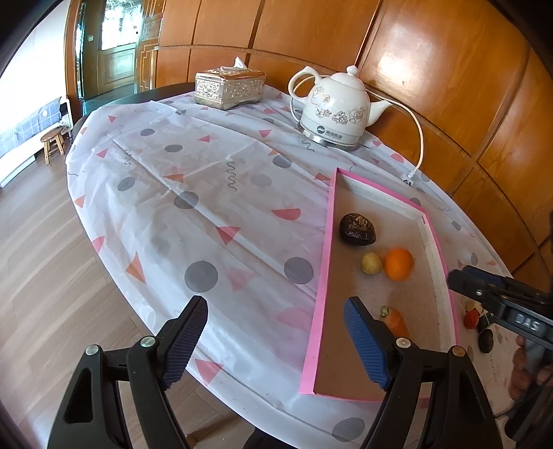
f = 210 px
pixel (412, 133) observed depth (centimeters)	40
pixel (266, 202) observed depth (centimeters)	26
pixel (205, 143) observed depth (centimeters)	32
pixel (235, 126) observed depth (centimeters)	39
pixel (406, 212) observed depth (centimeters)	31
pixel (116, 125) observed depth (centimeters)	32
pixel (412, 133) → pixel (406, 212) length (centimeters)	27
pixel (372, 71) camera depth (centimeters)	37
